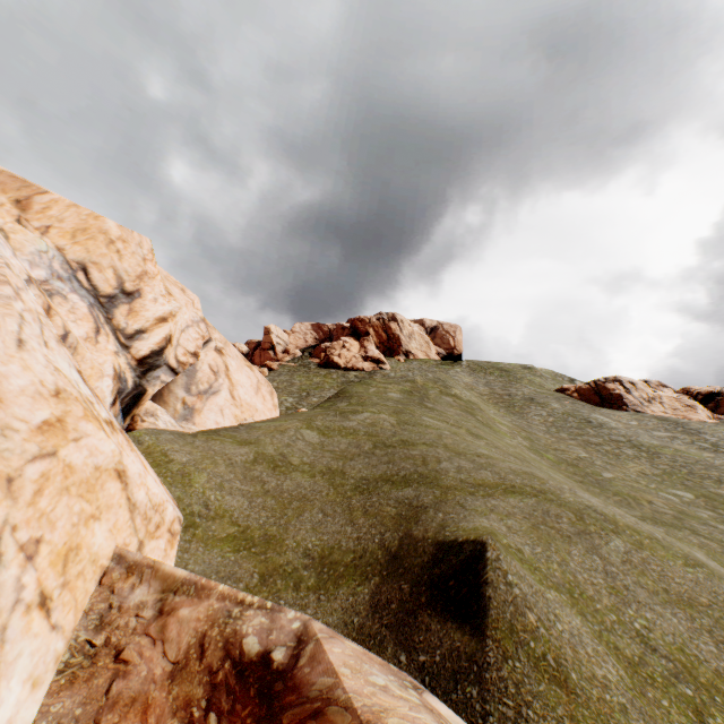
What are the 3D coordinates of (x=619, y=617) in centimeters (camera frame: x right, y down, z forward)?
(419, 415, 589)

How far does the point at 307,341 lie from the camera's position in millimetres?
77250

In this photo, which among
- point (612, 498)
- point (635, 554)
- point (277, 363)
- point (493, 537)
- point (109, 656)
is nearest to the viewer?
point (109, 656)

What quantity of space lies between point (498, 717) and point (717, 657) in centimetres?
423

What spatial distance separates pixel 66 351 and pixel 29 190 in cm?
720

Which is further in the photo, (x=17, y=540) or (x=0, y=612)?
(x=17, y=540)

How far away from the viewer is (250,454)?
12.0 m

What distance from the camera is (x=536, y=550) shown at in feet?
22.7

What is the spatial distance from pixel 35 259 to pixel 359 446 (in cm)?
1092

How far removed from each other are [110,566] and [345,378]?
52106 mm

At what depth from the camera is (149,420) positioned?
1218cm

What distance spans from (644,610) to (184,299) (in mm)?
16577

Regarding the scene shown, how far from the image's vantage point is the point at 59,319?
820cm

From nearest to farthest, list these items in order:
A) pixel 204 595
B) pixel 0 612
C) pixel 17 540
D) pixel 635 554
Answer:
pixel 0 612 → pixel 17 540 → pixel 204 595 → pixel 635 554

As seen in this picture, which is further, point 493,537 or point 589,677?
point 493,537

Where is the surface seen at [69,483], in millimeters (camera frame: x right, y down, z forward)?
(-4020, 1672, 4977)

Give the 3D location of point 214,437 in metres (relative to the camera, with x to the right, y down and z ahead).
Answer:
(-5.33, 2.72, 13.07)

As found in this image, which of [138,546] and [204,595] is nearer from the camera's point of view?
[204,595]

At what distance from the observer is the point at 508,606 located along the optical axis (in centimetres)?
507

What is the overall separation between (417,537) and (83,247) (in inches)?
482

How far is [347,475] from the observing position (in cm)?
1134

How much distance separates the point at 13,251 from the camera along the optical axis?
8039mm

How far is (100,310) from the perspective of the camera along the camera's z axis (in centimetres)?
1059
